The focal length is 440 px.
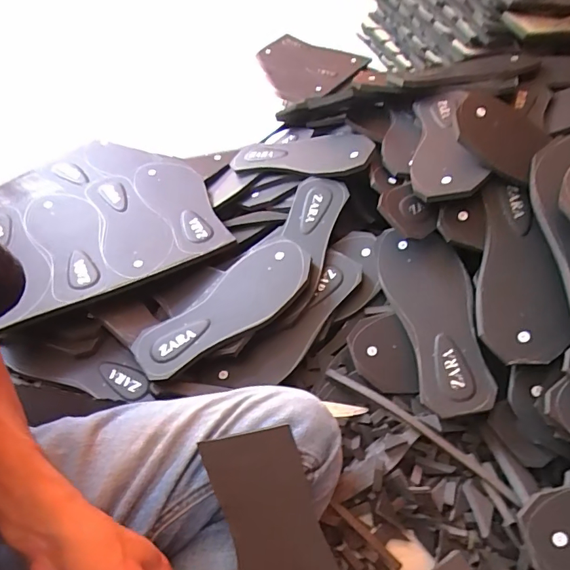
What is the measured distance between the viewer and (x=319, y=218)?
0.623 metres

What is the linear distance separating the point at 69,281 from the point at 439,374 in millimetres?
485

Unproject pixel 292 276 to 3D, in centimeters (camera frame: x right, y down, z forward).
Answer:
(1.0, -1.0, 55.8)

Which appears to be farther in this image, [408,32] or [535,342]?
[408,32]

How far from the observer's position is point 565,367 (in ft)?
1.500

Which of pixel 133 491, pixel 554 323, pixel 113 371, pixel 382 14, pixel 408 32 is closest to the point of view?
pixel 133 491

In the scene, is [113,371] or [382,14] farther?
[382,14]

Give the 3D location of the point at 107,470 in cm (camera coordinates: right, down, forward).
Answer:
(-15.4, 16.1, 38.3)

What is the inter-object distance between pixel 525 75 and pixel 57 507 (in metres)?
0.812

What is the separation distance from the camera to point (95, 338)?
58.8 cm

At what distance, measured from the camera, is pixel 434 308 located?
54.8 centimetres

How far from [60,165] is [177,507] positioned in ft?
2.118

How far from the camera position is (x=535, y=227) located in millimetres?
519

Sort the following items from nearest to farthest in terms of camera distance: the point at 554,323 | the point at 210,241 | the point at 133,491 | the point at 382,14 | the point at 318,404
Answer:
the point at 133,491 → the point at 318,404 → the point at 554,323 → the point at 210,241 → the point at 382,14

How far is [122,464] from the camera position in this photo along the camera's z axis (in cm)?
38.6

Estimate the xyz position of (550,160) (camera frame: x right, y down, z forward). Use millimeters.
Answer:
(310, -145, 516)

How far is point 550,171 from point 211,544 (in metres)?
0.528

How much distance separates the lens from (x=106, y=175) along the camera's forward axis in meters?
0.761

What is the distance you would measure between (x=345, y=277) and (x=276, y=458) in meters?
0.277

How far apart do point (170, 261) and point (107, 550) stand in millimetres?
376

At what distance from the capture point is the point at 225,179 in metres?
0.747

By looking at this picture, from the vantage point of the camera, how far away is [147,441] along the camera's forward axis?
0.400 meters
